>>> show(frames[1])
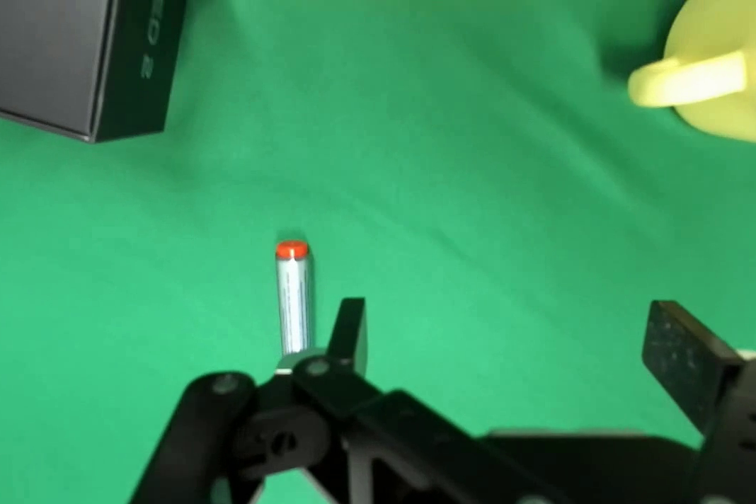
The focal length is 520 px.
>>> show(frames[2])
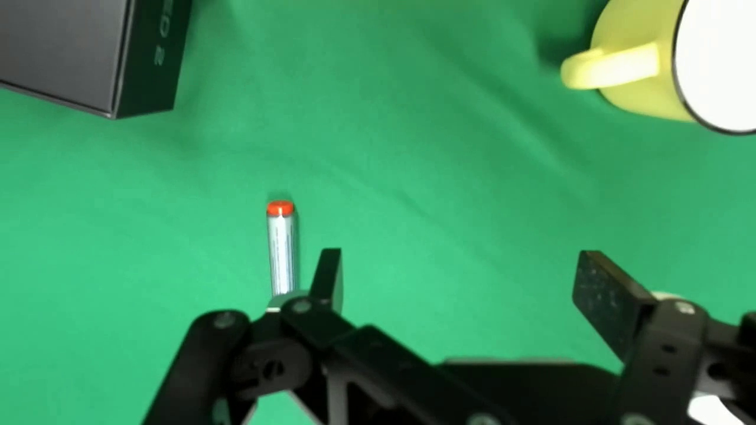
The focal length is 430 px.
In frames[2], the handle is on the right.
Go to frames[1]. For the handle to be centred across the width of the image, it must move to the left.
